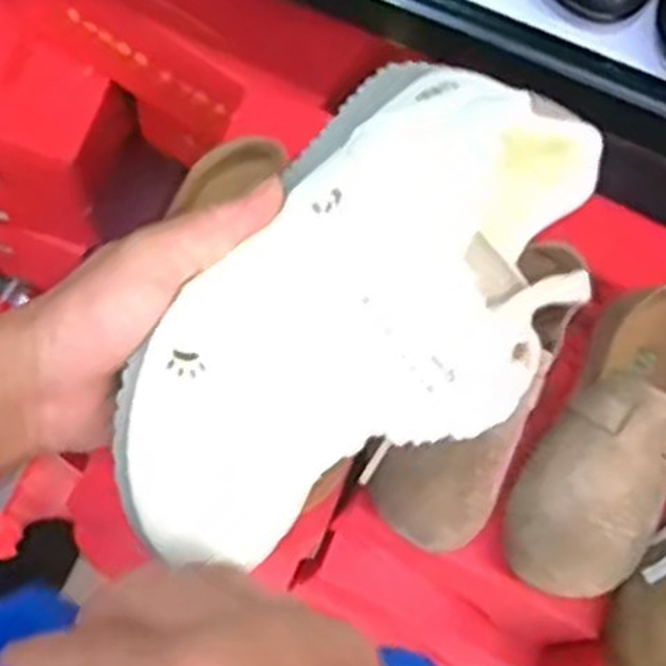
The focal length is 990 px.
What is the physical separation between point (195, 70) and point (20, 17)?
196 mm

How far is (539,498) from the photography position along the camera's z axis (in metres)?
0.644

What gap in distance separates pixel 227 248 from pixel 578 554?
14.93 inches

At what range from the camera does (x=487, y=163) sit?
1.304ft

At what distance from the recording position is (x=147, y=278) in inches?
13.85

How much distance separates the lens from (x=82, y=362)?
351mm

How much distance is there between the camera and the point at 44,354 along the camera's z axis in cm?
34.5

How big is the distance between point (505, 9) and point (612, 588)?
372 mm

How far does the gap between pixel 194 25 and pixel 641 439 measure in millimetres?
517

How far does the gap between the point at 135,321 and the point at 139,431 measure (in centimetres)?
4.0

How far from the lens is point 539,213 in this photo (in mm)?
420

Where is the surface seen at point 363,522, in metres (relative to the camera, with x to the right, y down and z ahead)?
(0.022, 0.145, 0.763)

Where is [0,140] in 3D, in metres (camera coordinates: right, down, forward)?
(-0.335, -0.193, 0.968)

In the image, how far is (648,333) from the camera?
0.712m

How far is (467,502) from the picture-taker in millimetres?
626

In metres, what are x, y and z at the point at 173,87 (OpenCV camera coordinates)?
(-0.147, -0.224, 0.893)

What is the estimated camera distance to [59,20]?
921 millimetres
